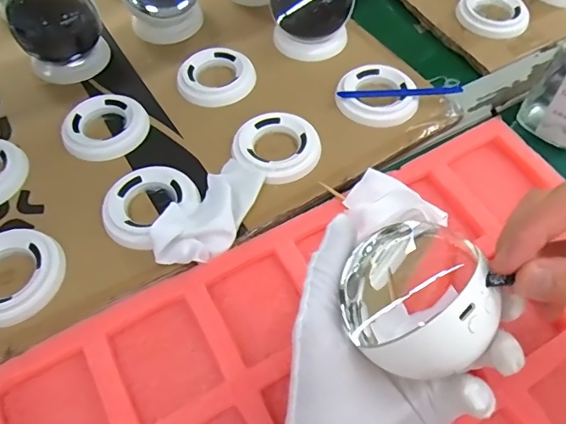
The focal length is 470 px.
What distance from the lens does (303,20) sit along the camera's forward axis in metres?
0.43

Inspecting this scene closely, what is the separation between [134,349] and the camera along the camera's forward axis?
0.985 ft

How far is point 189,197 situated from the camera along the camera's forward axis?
1.170ft

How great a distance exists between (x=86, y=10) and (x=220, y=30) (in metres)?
0.13

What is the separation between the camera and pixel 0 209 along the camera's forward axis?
1.210 ft

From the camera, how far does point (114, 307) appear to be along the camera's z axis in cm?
31.4

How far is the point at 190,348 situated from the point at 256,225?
0.10 m

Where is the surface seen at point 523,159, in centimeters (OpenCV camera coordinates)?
(19.1, -4.1, 37.3)

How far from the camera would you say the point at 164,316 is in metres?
0.31

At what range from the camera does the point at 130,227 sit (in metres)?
0.34

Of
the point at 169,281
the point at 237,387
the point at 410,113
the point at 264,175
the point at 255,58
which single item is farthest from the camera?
the point at 255,58

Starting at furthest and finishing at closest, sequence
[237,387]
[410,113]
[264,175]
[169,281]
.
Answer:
[410,113] > [264,175] > [169,281] > [237,387]

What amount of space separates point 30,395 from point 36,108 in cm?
26.2

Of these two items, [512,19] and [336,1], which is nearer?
[336,1]

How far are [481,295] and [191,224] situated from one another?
0.20 m

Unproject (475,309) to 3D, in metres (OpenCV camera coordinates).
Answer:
(0.085, 0.043, 0.208)

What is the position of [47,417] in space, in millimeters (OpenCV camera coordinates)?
(-140, 122, 279)

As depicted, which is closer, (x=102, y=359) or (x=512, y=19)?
(x=102, y=359)

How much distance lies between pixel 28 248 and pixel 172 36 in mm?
267

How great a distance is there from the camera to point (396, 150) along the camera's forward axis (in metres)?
0.39

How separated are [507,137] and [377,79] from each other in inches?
4.82

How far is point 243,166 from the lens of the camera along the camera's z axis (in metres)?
0.38

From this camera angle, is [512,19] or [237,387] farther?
[512,19]
